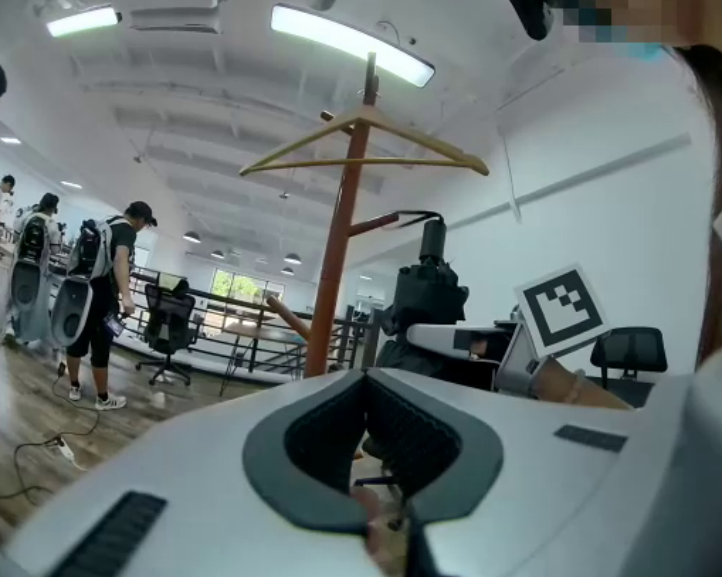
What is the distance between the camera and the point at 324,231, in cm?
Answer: About 517.5 cm.
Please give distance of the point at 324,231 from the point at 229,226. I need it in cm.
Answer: Roughly 243.7 cm.
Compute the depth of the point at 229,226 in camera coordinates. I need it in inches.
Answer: Close to 185.7 in.
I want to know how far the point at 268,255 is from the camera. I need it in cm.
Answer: It's 509.4 cm away.
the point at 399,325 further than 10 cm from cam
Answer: yes
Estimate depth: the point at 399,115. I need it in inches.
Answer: Looks like 80.4 in.
